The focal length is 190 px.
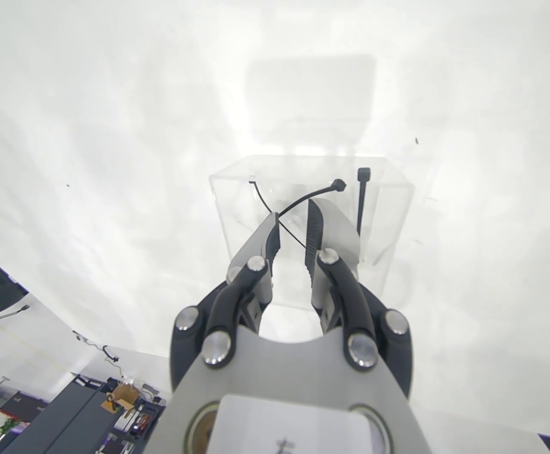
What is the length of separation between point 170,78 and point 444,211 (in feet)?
0.619

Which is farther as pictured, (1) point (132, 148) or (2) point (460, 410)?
(2) point (460, 410)

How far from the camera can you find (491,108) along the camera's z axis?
0.304 feet

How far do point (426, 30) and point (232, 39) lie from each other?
9.4cm

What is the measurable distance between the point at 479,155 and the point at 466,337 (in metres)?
0.161

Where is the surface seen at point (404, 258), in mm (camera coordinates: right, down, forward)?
(84, 34, 142)

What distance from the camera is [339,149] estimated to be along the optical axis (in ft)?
0.380

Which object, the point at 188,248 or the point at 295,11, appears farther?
the point at 188,248

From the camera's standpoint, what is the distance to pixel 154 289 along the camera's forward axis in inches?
9.41

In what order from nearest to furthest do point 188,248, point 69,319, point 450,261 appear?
point 450,261 < point 188,248 < point 69,319

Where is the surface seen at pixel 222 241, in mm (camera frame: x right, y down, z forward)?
(-63, 26, 173)

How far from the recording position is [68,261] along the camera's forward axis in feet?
0.824

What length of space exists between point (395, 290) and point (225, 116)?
183mm

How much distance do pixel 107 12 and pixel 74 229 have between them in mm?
218

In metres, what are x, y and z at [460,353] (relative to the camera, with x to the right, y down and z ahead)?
(0.156, 0.130, 0.176)

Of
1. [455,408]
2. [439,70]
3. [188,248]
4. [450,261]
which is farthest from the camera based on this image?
[455,408]

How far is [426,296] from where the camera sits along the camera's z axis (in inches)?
6.07

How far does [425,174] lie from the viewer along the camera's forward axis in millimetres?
112

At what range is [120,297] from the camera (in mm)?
270

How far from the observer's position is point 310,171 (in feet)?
0.405

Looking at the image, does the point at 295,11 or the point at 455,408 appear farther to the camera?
the point at 455,408

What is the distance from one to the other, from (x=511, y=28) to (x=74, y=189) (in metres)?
0.322

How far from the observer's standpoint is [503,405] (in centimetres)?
19.9
